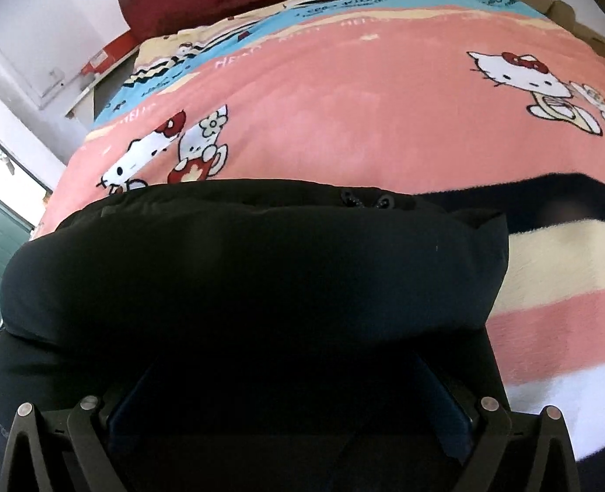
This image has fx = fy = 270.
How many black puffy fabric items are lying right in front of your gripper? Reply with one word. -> One
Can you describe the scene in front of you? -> A black, puffy fabric item, possibly a folded garment, is in front of my gripper. It rests on a bed with a colourful cover, mostly pink with cartoon cats and bands of other colours. A dark red item that looks like a pillow or cushion is at the far end, and part of the room shows at the upper left.
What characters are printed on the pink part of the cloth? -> White cartoon cats
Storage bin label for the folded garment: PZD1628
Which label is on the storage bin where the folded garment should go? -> The folded garment should go in the storage bin labelled PZD1628.
Any idea how far the bedcover at x=371, y=100 is from point x=465, y=112? I need it in millimeters. -> about 90 mm
